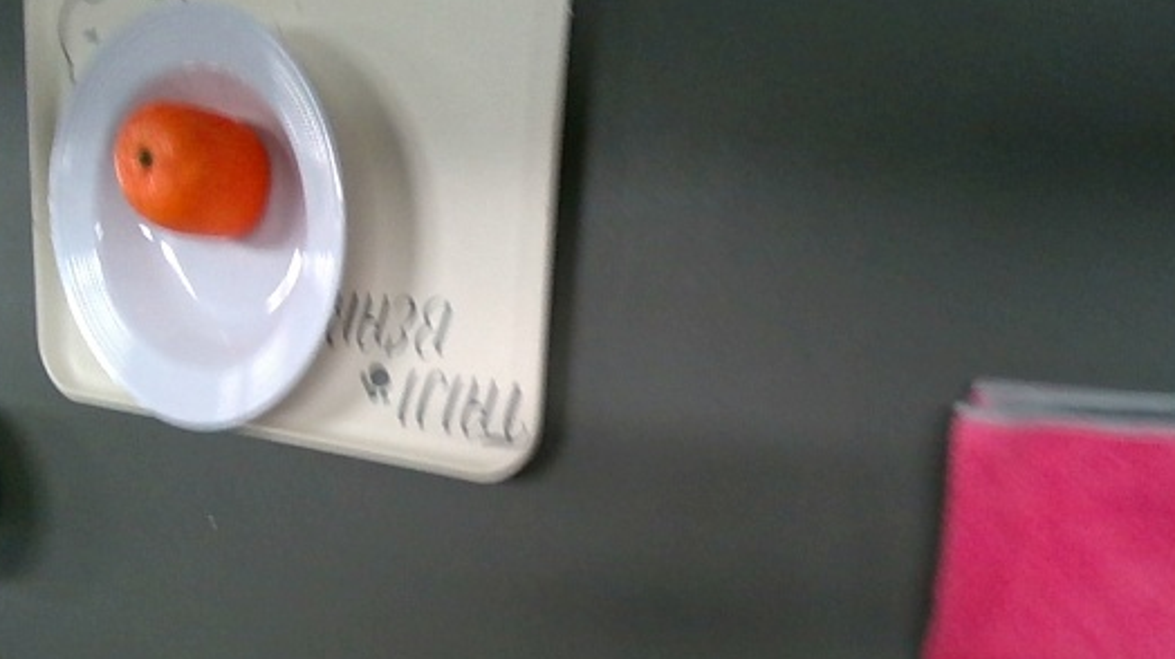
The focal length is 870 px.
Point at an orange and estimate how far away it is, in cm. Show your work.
Position in the image: (193, 166)
Edges: (176, 233), (207, 109)
Apparent span = √((207 - 176)² + (233 - 109)²) = 128 px
True span ≈ 6.6 cm
Depth = focal length × true span / apparent span = 870 × 6.6 / 128 = 44.9 cm
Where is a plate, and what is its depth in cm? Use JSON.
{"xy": [223, 330], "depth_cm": 51.0}
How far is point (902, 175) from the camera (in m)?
0.350
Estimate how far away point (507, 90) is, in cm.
41.6
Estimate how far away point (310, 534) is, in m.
0.506
